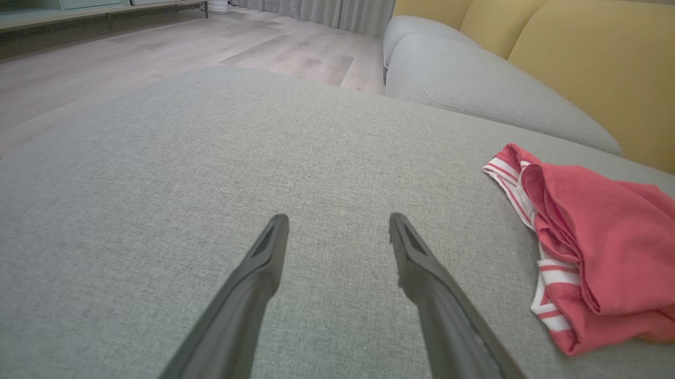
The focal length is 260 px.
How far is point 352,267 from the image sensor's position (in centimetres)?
16.7

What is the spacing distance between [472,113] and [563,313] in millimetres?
533

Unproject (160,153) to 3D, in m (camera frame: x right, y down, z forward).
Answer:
(-0.151, -0.040, 0.216)

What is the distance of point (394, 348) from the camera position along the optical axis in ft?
0.46

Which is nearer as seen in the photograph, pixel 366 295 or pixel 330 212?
pixel 366 295

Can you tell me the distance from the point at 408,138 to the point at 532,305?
7.74 inches

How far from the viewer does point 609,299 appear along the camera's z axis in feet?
0.48

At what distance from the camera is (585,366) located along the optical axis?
14.6 centimetres

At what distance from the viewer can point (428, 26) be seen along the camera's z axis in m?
1.77

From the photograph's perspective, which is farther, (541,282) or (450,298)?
(541,282)

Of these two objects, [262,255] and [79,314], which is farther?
[79,314]

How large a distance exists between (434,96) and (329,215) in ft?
1.80

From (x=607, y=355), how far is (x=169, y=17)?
3.10m

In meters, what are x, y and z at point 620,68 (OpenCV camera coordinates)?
(0.829, -0.387, 0.698)

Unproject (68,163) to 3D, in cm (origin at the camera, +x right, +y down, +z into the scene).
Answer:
(-21.6, -2.9, 19.7)

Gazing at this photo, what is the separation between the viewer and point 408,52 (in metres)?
1.06

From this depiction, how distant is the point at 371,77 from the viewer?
1.80 metres

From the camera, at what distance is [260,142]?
24.5 cm

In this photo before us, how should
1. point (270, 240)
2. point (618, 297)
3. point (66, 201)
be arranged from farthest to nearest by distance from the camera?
point (66, 201) → point (618, 297) → point (270, 240)

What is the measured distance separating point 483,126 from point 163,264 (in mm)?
418

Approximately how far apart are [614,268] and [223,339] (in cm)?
23.7

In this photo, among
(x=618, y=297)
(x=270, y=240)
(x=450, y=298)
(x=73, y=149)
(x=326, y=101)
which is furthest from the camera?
(x=326, y=101)

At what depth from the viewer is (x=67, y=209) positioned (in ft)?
0.55
